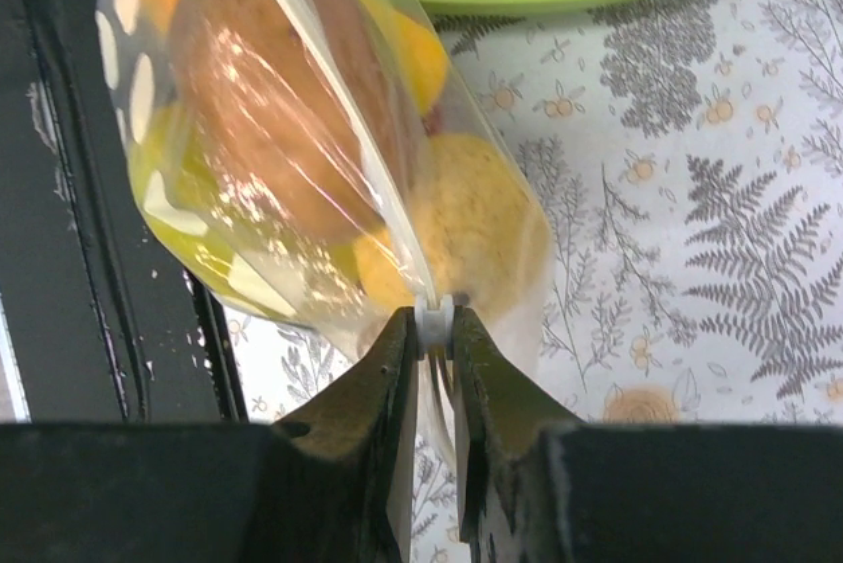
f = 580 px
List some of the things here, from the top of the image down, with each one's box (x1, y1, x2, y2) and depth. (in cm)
- yellow fruit: [128, 103, 357, 321]; 18.7 cm
- yellow fruit: [354, 133, 550, 322]; 17.5 cm

